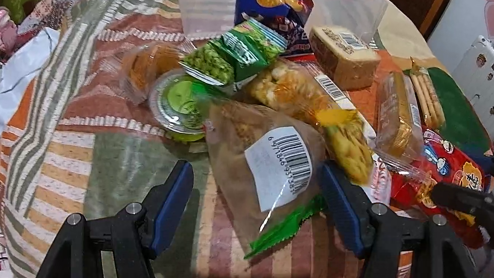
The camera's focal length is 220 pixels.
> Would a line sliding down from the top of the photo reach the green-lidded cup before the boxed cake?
no
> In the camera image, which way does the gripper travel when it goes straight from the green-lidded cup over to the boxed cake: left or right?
right
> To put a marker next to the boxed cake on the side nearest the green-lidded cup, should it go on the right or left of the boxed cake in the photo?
left
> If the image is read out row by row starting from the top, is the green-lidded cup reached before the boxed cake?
no
